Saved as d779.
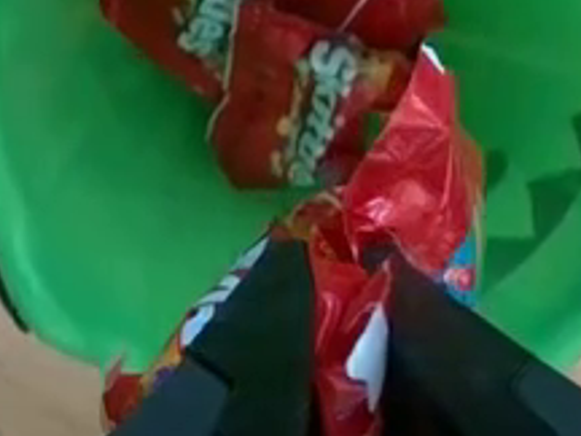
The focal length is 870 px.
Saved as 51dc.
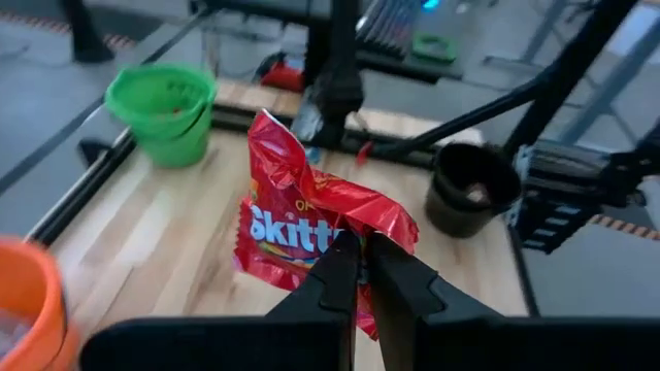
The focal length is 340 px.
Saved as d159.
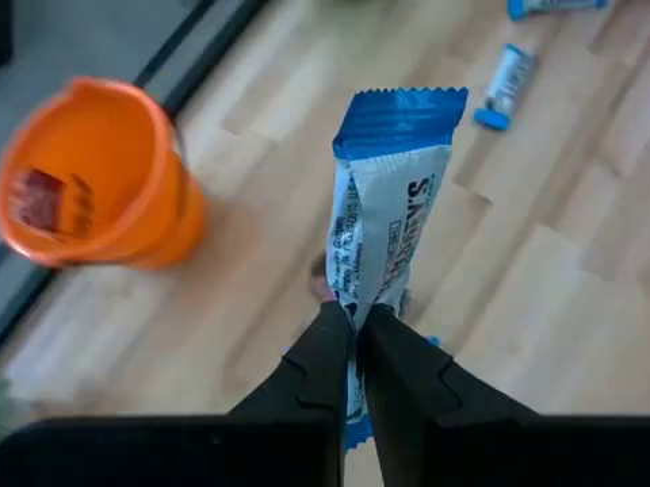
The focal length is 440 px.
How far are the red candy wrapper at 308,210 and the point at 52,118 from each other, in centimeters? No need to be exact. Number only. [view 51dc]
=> 237
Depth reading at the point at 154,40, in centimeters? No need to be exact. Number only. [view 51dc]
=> 255
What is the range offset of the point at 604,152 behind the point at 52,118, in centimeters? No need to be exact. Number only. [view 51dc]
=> 40
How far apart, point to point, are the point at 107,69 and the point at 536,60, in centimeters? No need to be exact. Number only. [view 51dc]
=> 355
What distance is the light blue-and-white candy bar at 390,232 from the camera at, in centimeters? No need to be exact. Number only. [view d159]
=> 9
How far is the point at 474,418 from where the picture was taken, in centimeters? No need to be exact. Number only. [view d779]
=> 7
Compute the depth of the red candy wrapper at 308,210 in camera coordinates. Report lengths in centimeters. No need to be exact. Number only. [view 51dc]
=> 11
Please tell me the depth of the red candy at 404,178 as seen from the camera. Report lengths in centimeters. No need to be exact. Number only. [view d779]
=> 12
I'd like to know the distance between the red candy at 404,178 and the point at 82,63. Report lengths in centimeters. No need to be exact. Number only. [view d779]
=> 15
